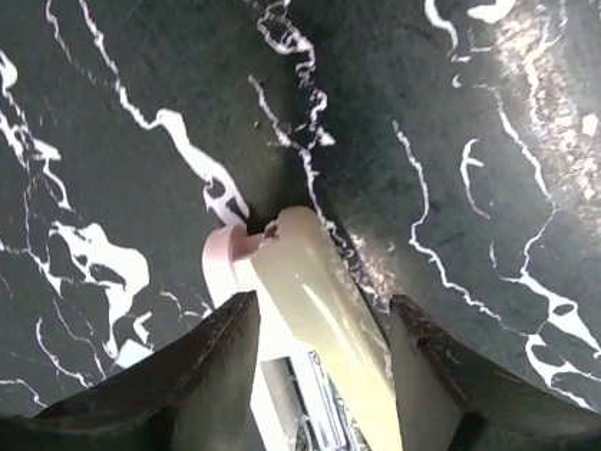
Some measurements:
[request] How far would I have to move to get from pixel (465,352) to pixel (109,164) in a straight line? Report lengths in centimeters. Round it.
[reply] 14 centimeters
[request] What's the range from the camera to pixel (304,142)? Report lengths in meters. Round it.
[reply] 0.19 meters
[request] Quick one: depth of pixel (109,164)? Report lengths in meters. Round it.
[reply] 0.20 meters
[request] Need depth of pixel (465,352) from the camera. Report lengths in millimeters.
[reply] 98 millimeters
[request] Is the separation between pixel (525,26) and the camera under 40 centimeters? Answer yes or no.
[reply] yes
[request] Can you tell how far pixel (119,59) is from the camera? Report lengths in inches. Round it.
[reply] 7 inches
